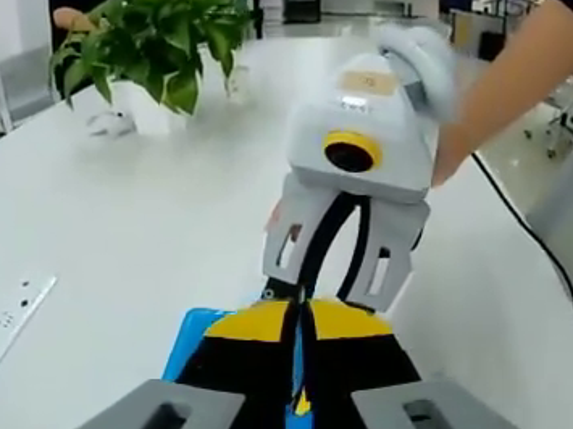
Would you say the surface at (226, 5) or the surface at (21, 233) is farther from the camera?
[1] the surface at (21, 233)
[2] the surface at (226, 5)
2
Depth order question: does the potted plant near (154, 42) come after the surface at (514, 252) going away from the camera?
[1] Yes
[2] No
1
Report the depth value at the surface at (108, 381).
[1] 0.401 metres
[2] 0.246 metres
2
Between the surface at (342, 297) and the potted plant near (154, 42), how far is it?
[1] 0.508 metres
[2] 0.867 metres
1
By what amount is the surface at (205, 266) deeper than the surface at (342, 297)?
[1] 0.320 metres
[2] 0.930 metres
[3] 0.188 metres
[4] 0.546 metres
3
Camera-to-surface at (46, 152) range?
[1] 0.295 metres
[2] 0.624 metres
2
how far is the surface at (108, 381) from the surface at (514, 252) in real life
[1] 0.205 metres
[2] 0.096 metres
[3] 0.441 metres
3
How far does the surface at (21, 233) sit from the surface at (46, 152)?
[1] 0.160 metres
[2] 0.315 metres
2
